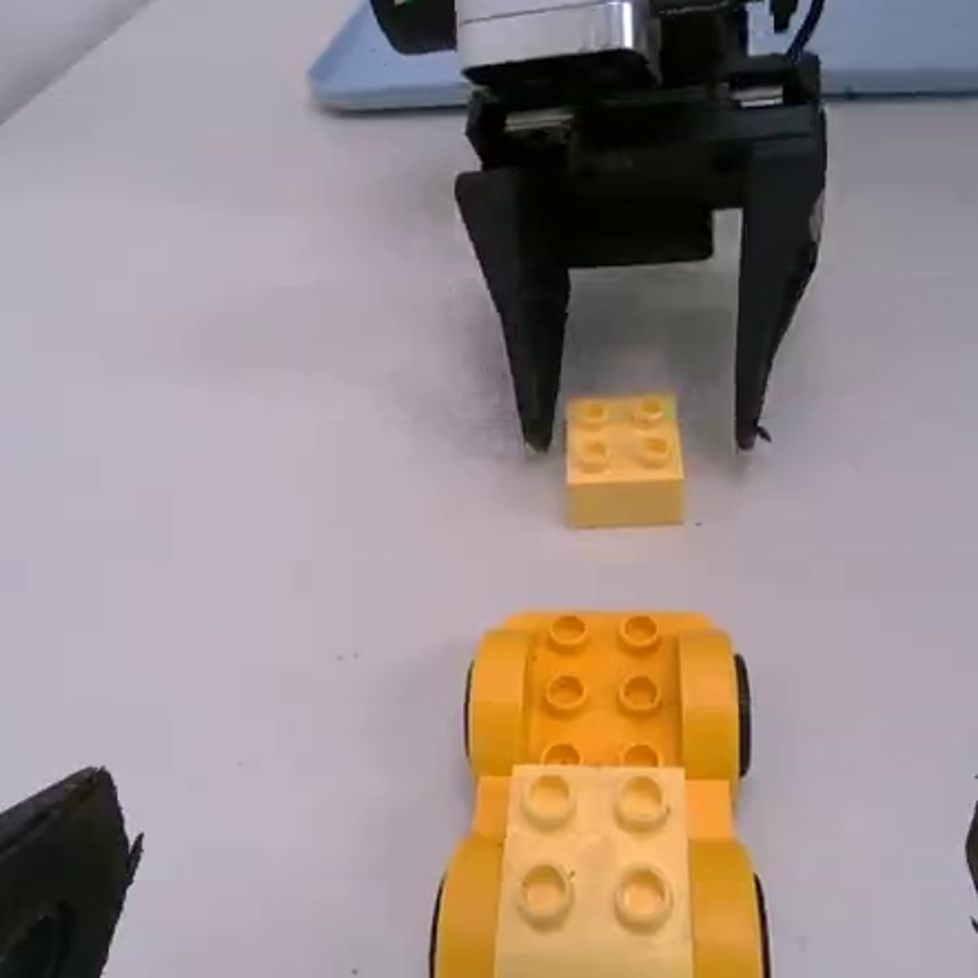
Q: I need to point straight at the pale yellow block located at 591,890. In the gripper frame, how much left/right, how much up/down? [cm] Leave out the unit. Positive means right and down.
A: 0.7, 5.1
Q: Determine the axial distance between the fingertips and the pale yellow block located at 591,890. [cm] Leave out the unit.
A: 3.2
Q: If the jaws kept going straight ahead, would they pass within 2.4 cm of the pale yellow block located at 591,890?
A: no
